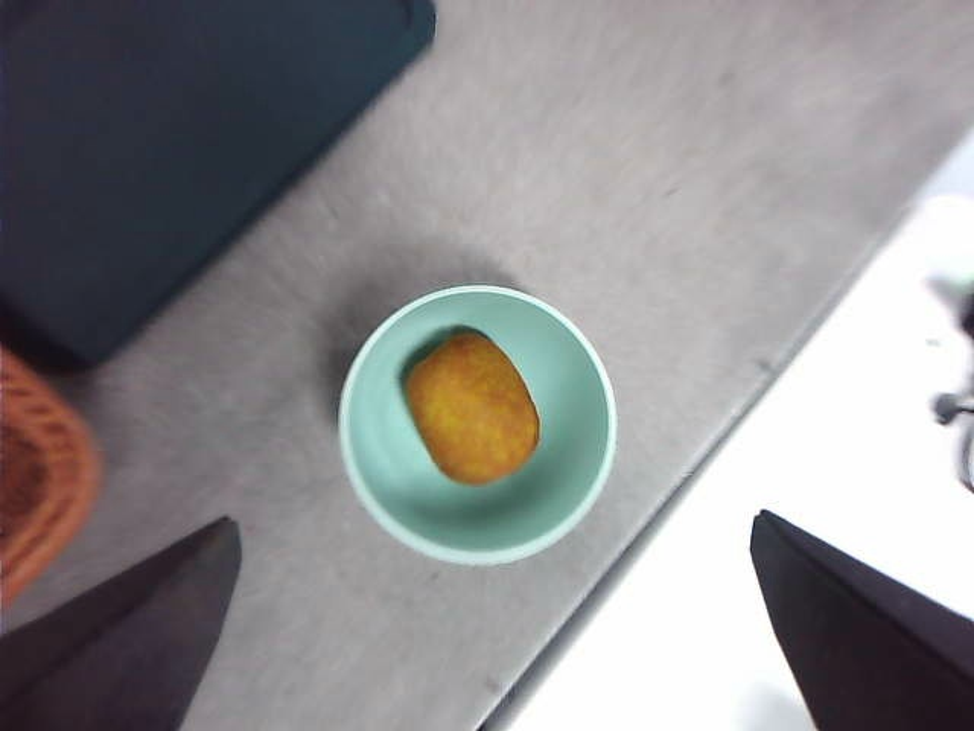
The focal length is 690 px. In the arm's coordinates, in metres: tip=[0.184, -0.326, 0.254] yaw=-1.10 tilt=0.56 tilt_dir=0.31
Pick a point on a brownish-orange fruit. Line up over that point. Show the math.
Brownish-orange fruit: pixel (475, 414)
Spot straight below the gripper: (457, 514)
Error right in the image ≈ 0.007 m
Error up in the image ≈ 0.045 m
Image right, in the arm's axes = (cos(yaw), sin(yaw)) = (cos(-1.10), sin(-1.10)) = (0.454, -0.891)
Image up, in the arm's axes = (-sin(yaw), cos(yaw)) = (0.891, 0.454)
Move = error right × image right + error up × image up = 0.007 × (0.454, -0.891) + 0.045 × (0.891, 0.454) = (0.043, 0.014) m
Goal = tip + move = (0.184, -0.326) + (0.043, 0.014) = (0.227, -0.312) m
Length of the move = √(0.043² + 0.014²) = 0.045 m
Lined up already (within 0.02 m)? 0.045 ≥ 0.02, so no
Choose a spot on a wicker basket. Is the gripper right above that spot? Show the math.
Wicker basket: pixel (49, 457)
Spot straight below the gripper: (457, 514)
Error right in the image ≈ -0.159 m
Error up in the image ≈ 0.023 m
Image right, in the arm's axes = (cos(yaw), sin(yaw)) = (cos(-1.10), sin(-1.10)) = (0.454, -0.891)
Image up, in the arm's axes = (-sin(yaw), cos(yaw)) = (0.891, 0.454)
Move = error right × image right + error up × image up = -0.159 × (0.454, -0.891) + 0.023 × (0.891, 0.454) = (-0.052, 0.152) m
Goal = tip + move = (0.184, -0.326) + (-0.052, 0.152) = (0.132, -0.174) m
Length of the move = √((-0.052)² + 0.152²) = 0.161 m
Lined up (within 0.02 m)? 0.161 ≥ 0.02, so no
